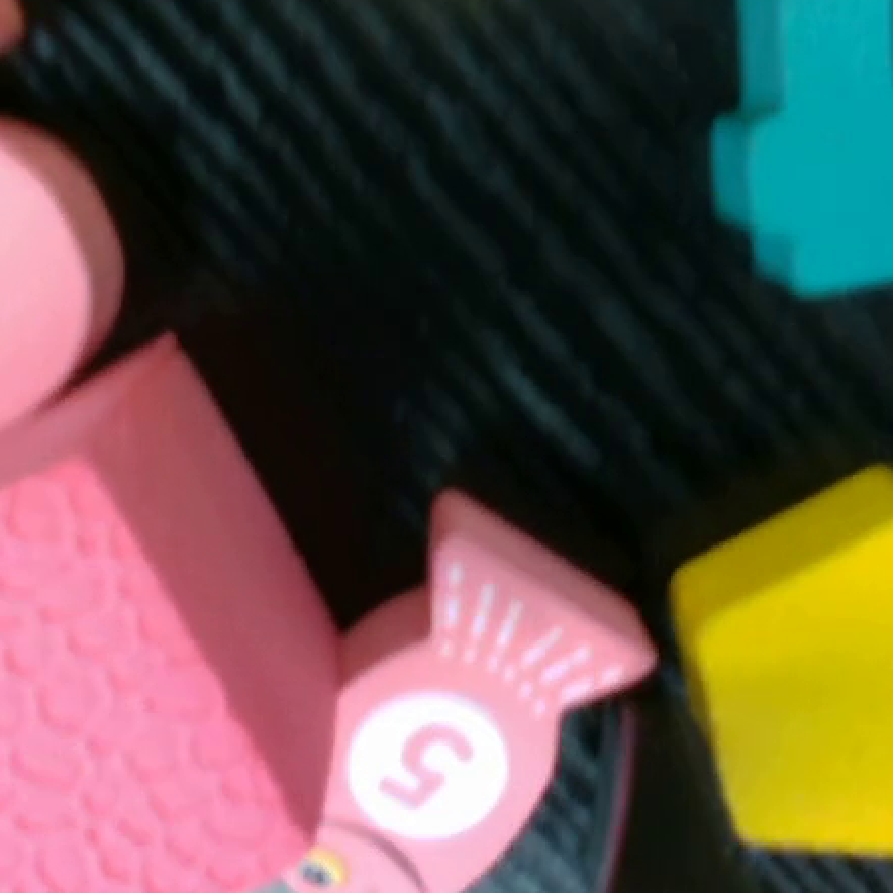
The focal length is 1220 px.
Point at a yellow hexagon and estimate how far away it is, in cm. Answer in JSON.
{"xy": [859, 665], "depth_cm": 11.6}
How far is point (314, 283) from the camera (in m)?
0.117
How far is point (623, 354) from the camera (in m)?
0.119
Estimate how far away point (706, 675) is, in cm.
11.7
